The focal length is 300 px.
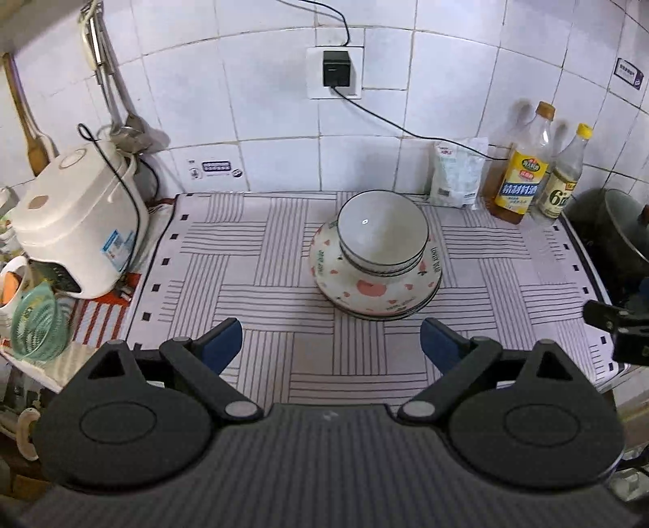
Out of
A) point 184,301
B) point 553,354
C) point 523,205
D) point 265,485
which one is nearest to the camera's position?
point 265,485

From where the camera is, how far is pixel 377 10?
34.6 centimetres

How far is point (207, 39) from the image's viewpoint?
14.66 inches

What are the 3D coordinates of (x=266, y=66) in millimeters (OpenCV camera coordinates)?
(-100, -303, 421)

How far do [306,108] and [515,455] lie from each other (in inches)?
21.12

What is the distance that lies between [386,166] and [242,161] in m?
0.287

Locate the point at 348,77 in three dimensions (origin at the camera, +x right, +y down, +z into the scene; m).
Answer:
(0.029, -0.243, 0.373)

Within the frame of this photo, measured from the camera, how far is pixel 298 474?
4.3cm

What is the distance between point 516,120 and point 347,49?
1.155 ft

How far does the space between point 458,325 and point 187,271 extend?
0.463 m

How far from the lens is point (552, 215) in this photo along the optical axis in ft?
1.748

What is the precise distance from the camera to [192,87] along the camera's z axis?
44.0 cm

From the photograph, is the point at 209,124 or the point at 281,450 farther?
the point at 209,124

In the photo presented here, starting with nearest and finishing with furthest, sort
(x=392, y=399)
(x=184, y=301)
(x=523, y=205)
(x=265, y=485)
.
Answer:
(x=265, y=485) → (x=392, y=399) → (x=184, y=301) → (x=523, y=205)

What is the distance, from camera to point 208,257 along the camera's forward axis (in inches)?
20.47

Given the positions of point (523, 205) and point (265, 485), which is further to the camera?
point (523, 205)

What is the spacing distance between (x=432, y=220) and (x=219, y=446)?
0.578 m

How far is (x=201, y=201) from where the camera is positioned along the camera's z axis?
59.2 centimetres

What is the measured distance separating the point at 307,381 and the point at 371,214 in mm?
246

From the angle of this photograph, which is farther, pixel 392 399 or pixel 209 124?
pixel 209 124

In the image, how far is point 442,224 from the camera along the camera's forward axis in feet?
1.850

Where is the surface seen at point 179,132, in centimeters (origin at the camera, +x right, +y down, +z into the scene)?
(-28.7, -23.3, 50.7)

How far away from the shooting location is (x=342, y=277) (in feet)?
1.514
